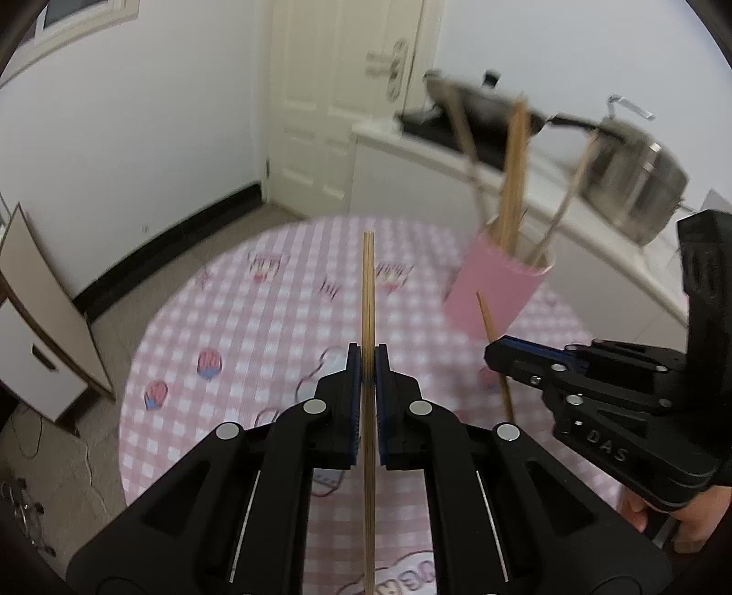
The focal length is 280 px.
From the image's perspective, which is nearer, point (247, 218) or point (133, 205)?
point (133, 205)

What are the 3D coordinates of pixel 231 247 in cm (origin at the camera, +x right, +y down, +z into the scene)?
(-72.2, -18.3, 136.2)

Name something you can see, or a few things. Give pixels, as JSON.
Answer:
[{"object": "wooden chopstick", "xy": [368, 293]}]

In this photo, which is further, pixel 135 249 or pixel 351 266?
pixel 135 249

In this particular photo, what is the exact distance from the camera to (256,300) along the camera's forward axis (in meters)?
0.288

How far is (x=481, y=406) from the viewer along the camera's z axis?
0.233 meters

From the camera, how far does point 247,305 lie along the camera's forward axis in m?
0.281

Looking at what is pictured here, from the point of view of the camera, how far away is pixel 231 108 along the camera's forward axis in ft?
3.873

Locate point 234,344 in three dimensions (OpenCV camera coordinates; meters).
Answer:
(-0.128, 0.060, 0.246)

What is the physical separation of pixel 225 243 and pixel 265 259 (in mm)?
1241

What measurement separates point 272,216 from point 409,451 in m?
1.683

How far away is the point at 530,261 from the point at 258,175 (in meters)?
1.718

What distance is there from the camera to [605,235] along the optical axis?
1.340ft

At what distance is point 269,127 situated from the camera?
1.337 m

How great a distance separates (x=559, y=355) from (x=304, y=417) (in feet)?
0.440

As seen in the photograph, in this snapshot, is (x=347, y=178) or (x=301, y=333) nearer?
(x=301, y=333)

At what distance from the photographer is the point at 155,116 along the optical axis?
0.851 m

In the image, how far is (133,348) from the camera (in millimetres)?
890
